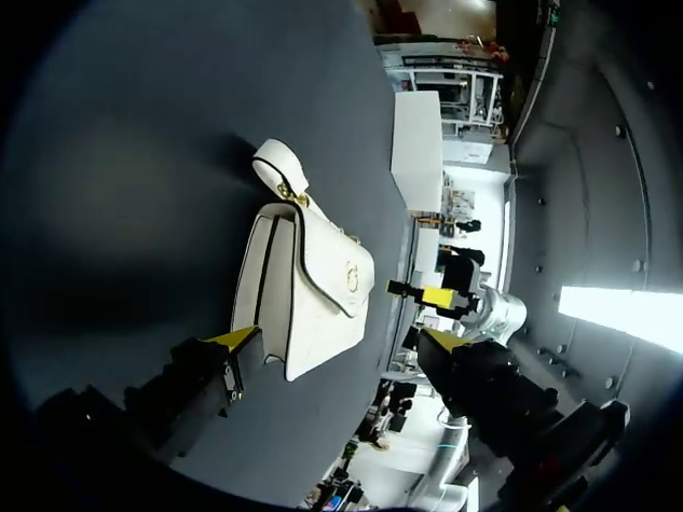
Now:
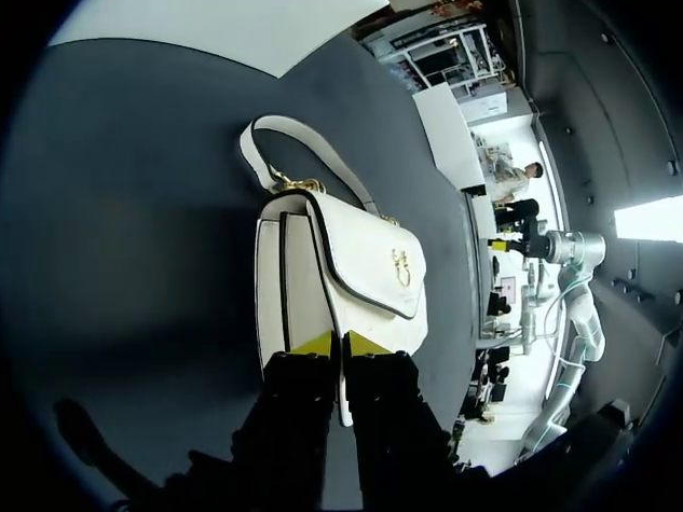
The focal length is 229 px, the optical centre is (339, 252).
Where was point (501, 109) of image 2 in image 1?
[481, 159]
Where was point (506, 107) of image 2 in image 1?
[487, 159]
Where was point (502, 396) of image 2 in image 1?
[400, 427]
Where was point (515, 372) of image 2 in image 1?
[417, 410]
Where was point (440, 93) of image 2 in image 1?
[427, 99]
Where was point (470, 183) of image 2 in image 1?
[425, 207]
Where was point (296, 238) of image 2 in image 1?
moved
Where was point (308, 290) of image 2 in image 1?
moved
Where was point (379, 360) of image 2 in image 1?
on the gripper
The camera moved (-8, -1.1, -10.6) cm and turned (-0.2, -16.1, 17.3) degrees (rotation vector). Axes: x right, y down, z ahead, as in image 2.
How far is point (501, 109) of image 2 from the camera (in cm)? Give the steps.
In image 1: (481, 159)
Lens distortion: too large to triangulate
Estimated depth ≈ 323.0 cm
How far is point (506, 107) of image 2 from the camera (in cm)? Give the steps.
In image 1: (487, 159)
Lens distortion: too large to triangulate
Estimated depth ≈ 314.8 cm
